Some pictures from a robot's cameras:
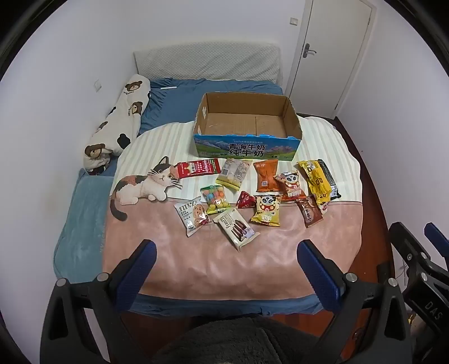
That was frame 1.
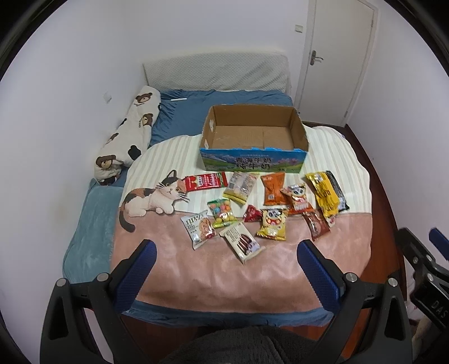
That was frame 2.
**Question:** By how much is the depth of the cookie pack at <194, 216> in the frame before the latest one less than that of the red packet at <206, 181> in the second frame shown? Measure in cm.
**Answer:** 8.0

